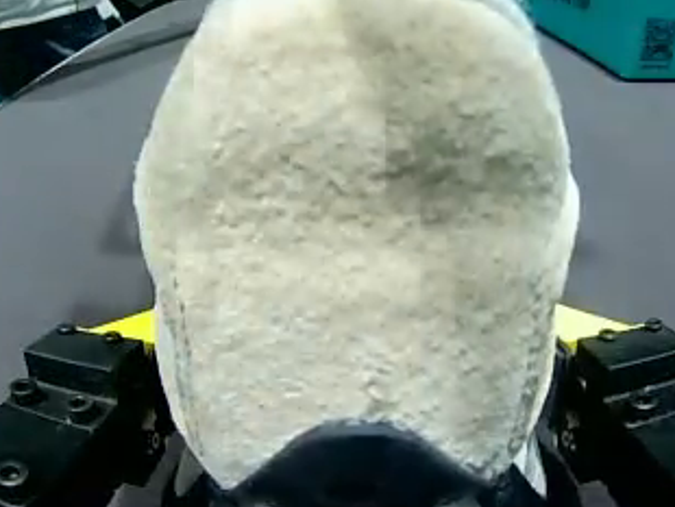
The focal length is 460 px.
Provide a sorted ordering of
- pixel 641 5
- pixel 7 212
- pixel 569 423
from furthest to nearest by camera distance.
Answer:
pixel 641 5 → pixel 7 212 → pixel 569 423

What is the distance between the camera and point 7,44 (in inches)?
36.69

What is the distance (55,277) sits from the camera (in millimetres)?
182

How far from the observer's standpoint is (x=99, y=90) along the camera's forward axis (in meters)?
0.38

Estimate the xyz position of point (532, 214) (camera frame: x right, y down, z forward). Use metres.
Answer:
(0.027, -0.005, 0.061)

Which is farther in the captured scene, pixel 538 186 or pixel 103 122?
pixel 103 122

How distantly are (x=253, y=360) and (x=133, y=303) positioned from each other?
12.8 centimetres

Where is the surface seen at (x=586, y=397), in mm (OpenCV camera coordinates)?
(46, 30, 77)

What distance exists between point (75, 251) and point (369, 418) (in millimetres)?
186

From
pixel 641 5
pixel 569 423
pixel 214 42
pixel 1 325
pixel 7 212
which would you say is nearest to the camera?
pixel 214 42

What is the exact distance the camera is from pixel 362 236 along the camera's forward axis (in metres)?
0.06

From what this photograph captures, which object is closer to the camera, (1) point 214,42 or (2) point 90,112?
(1) point 214,42

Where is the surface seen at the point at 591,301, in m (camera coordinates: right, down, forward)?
(0.095, 0.023, 0.157)

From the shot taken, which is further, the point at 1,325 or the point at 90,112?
the point at 90,112

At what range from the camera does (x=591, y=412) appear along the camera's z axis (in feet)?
0.25

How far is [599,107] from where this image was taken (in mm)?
294

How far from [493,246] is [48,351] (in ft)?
0.27

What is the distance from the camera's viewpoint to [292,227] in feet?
0.20

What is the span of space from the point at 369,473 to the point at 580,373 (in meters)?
0.05

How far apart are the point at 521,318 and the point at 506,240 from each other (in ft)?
0.04

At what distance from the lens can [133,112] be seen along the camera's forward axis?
1.082ft

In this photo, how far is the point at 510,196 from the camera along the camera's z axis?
5.9 cm

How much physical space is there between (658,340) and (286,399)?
71 mm
